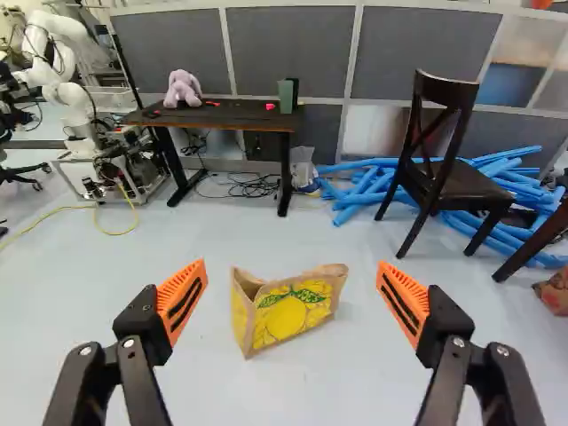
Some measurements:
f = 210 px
Need the closer of the surface at (242, 110) and the surface at (315, 290) to the camera.
[a] the surface at (315, 290)
[b] the surface at (242, 110)
[a]
What depth does the camera see the surface at (365, 89) at?
[a] 8.6 feet
[b] 4.9 feet
[c] 2.8 feet
[b]
Which one is less deep in the scene, the surface at (434, 173) or the surface at (222, 130)?
[a] the surface at (222, 130)
[b] the surface at (434, 173)
[b]
Which of the two, the surface at (136, 248) or the surface at (157, 169), is further from the camera?
[a] the surface at (136, 248)
[b] the surface at (157, 169)
[b]
